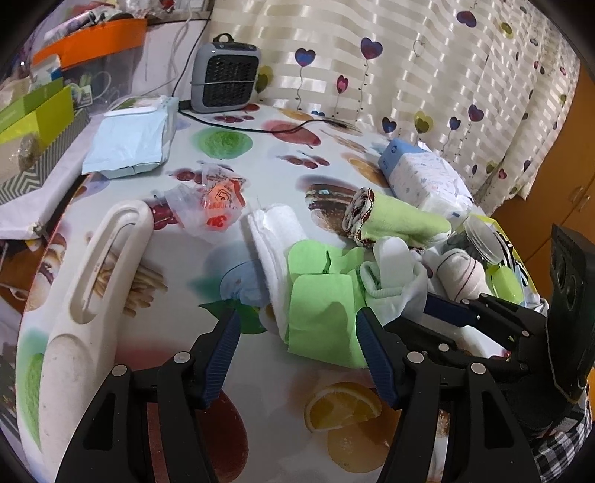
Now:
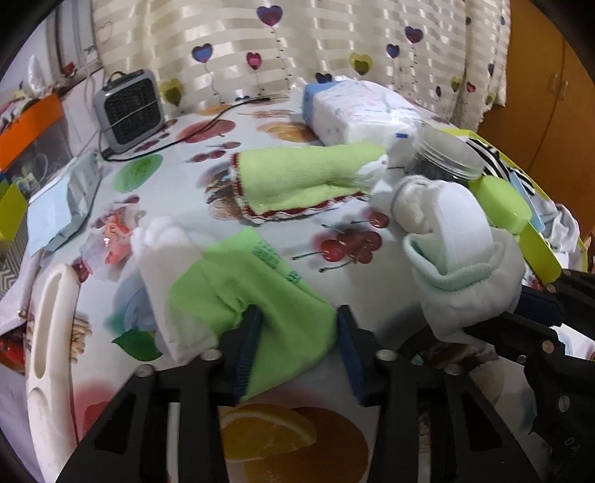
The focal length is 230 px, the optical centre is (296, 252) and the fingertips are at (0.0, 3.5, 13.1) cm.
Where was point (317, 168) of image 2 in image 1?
[415, 224]
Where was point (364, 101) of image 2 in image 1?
[443, 180]
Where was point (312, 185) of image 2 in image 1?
[405, 234]
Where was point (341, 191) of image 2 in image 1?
[414, 244]
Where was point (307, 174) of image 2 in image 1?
[408, 226]
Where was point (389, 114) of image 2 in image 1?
[455, 197]
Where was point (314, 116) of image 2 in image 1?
[394, 169]
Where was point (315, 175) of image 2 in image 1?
[411, 228]
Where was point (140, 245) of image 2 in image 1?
[259, 225]
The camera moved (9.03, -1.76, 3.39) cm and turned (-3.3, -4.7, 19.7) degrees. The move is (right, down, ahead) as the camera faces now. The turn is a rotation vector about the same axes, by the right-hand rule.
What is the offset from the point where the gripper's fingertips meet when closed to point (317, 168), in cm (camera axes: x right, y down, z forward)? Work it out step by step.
In image 1: (415, 224)
Lens distortion: too large to triangulate
Depth: about 13.8 cm
Right of the camera: about 1.3 cm
Down from the camera: about -5.3 cm
Offset = (right, down, depth) - fingertips = (1.3, -5.3, 13.8) - (0.0, 3.5, 13.1) = (1.3, -8.8, 0.7) cm
Is that point where the fingertips would close? no
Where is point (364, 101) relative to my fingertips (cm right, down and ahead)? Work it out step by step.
In image 1: (443, 180)
Lens distortion: too large to triangulate
Depth: about 17.1 cm
Right of the camera: about 6.2 cm
Down from the camera: about -13.9 cm
Offset = (right, down, depth) - fingertips = (6.2, -13.9, 17.1) - (0.0, 3.5, 13.1) = (6.2, -17.4, 4.0) cm
Is that point where the fingertips would close? no
